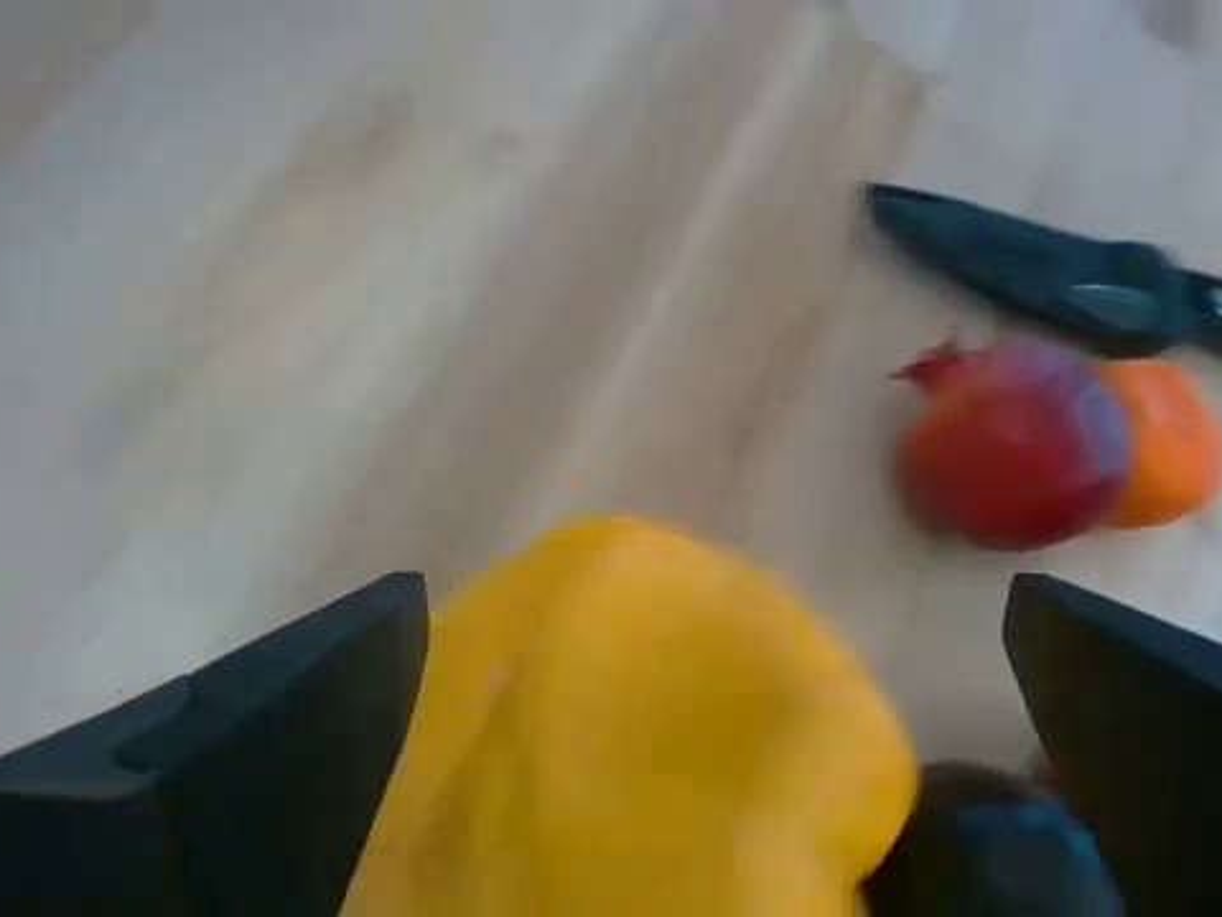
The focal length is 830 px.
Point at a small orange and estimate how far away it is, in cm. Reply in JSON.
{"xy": [1179, 436], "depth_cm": 19.4}
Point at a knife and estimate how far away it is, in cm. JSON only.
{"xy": [1106, 291], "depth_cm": 22.5}
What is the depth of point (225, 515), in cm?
15.9
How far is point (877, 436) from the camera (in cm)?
20.6
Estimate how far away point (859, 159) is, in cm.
23.3
